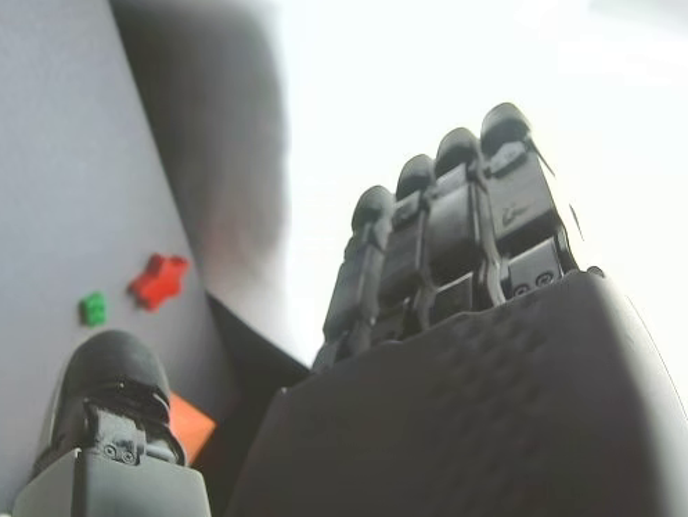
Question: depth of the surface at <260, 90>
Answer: 33.7 cm.

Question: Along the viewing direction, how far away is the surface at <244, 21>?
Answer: 30.1 cm.

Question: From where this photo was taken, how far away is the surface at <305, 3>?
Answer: 26.7 cm.

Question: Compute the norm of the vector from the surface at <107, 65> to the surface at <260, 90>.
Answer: 10.7 cm.

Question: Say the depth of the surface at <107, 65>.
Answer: 32.8 cm.

